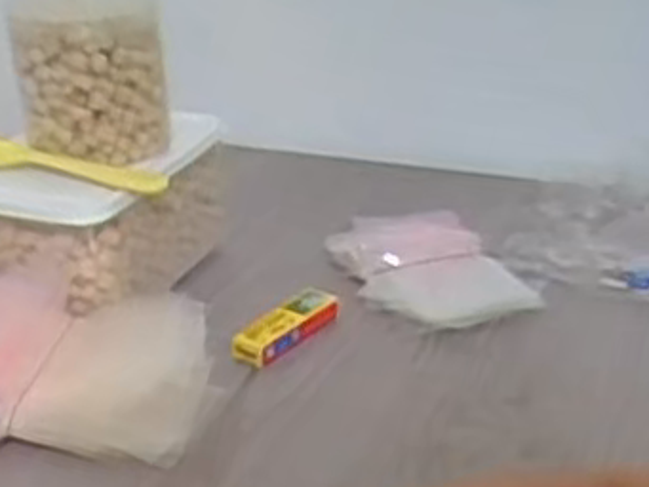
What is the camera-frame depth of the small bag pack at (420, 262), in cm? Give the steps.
Edge pixels: (326, 240), (542, 305)
Real size across the view ≈ 15.9 cm
Size in the image = √((542 - 326)² + (305 - 240)²) = 226 px
Focal length ≈ 1170 px
Distance = focal length · real size / size in the image = 1170 · 15.9 / 226 = 82.3 cm
